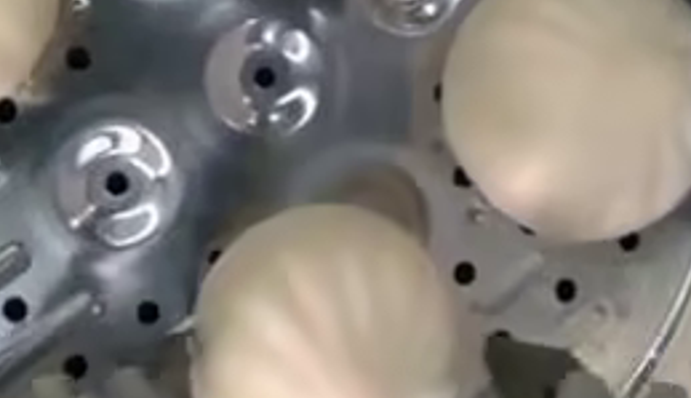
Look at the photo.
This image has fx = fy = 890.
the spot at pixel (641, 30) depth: 20.9 centimeters
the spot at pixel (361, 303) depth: 24.0 centimeters
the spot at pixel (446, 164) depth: 25.4 centimeters
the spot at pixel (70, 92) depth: 23.8 centimeters
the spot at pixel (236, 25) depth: 24.4 centimeters
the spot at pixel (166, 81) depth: 24.2 centimeters
